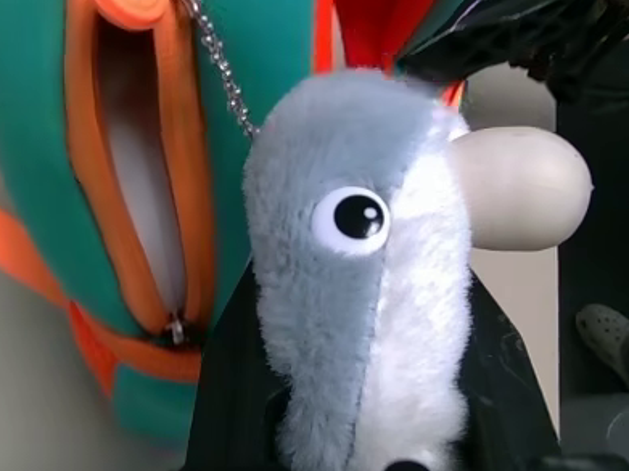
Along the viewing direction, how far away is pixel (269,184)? Around 3.3 inches
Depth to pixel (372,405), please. Around 3.1 inches
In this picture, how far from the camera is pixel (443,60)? Around 8.3 inches
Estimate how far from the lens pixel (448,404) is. Around 3.2 inches
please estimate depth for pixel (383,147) Around 3.2 inches
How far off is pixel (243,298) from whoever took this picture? Around 3.9 inches
